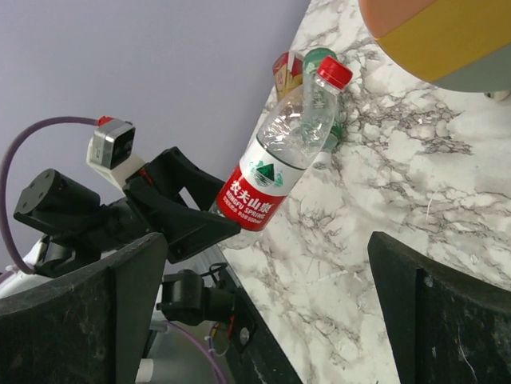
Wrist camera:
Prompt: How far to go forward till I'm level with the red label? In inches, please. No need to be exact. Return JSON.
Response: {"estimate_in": 5}

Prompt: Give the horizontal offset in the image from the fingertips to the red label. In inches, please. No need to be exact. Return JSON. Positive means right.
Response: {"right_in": -1}

